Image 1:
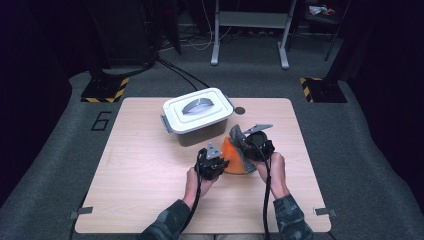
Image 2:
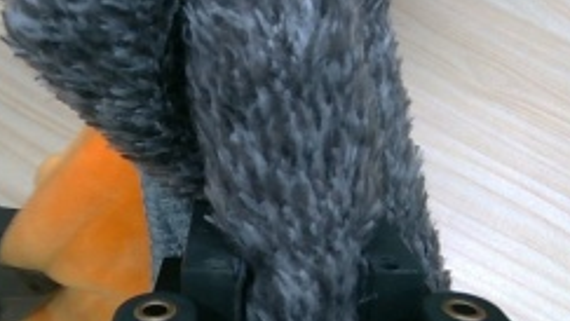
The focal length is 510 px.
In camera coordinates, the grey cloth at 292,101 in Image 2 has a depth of 0.073 metres.
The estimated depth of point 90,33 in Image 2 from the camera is 0.072 metres.
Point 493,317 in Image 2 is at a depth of 0.073 metres.
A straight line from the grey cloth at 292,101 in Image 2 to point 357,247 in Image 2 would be 0.024 metres long.
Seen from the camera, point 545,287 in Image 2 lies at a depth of 0.240 metres.
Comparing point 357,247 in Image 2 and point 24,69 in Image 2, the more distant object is point 24,69 in Image 2.
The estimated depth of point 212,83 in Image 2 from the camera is 0.074 metres.
